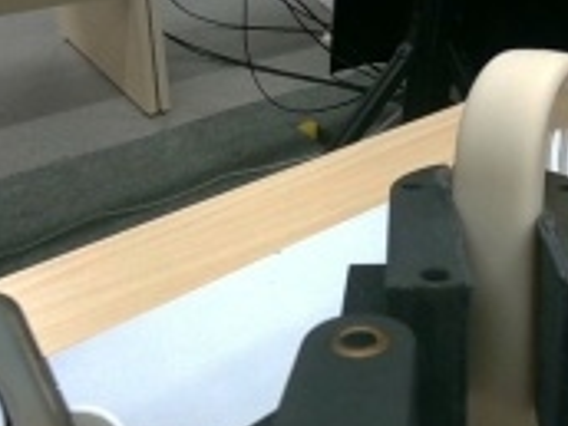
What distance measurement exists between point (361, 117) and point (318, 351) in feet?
5.23

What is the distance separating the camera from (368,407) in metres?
0.06

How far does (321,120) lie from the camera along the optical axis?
1.88 metres

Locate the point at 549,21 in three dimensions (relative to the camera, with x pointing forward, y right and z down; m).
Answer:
(1.318, 0.517, -0.375)

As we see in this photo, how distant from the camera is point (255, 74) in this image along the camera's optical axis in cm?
207.7

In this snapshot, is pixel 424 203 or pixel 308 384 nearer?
pixel 308 384

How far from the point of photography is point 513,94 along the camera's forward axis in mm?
90

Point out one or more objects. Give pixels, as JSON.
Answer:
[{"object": "case", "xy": [559, 133]}]

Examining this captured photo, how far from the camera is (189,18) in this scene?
235.3 cm

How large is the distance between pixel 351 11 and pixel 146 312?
1.31m

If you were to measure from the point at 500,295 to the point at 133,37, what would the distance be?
1.83 metres

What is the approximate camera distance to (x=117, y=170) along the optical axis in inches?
68.05

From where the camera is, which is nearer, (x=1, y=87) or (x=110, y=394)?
(x=110, y=394)

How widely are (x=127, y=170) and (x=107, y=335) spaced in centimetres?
133.9

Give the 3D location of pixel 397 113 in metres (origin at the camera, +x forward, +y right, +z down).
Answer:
(1.726, 0.280, -0.242)

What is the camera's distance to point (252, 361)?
40.5cm

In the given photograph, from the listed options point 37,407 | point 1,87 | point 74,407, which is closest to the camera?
point 37,407

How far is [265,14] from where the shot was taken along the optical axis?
90.29 inches
